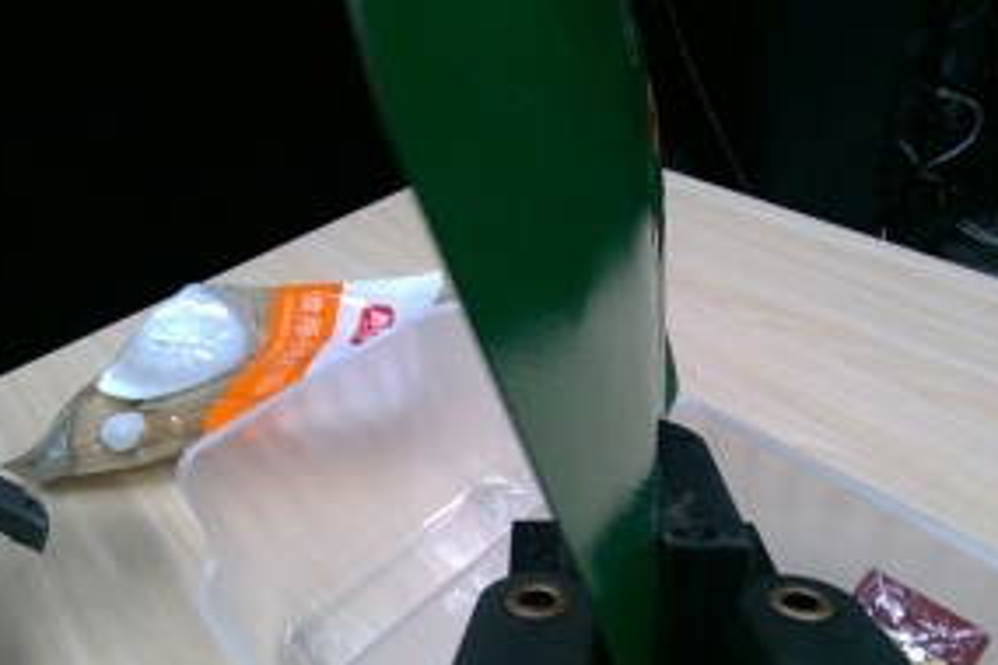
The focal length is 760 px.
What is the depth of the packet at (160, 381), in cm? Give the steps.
True size: about 19.7 cm
Endpoints: (9, 468), (337, 281)
Apparent size = sqrt((337 - 9)^2 + (468 - 281)^2) = 378 px
Depth = focal length * true size / apparent size = 760 * 19.7 / 378 = 39.6 cm
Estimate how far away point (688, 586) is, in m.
0.074
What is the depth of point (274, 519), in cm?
28.0
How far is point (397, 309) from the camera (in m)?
0.447
